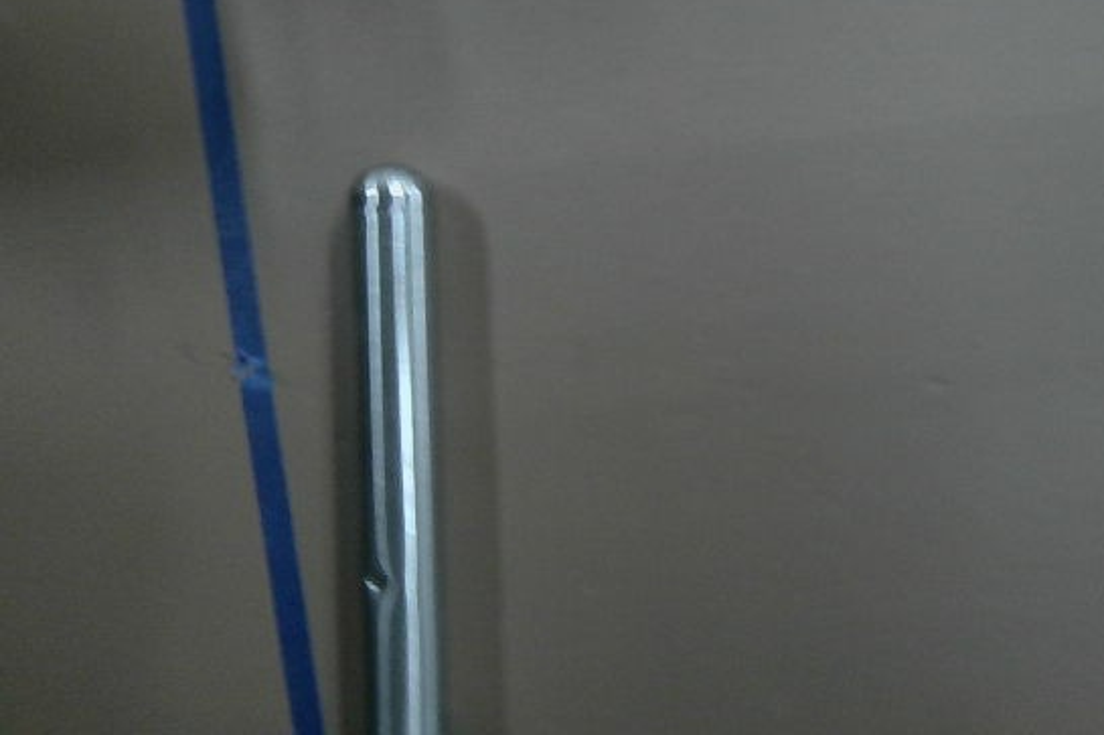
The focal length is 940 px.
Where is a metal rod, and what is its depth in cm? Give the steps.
Location: (402, 642)
Endpoints: (370, 452), (433, 450)
Size in pixels = √((433 − 370)² + (452 − 450)²) = 63 px
True size ≈ 1.6 cm
Distance = focal length × true size / size in pixels = 940 × 1.6 / 63 = 23.9 cm
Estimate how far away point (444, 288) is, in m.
0.24
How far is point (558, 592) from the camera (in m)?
0.25
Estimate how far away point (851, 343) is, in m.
0.24
